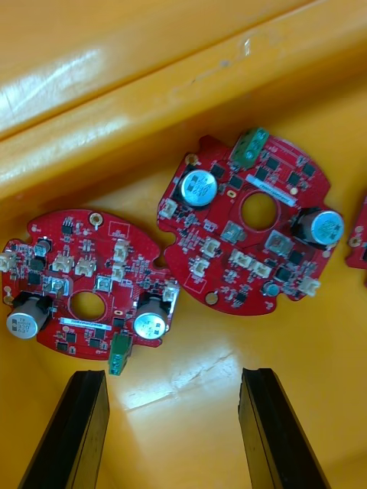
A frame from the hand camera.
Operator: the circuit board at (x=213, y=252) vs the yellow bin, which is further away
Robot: circuit board
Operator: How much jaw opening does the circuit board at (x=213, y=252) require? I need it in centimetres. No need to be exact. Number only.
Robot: 9
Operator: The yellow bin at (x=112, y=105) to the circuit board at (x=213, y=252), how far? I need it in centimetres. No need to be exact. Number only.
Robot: 8
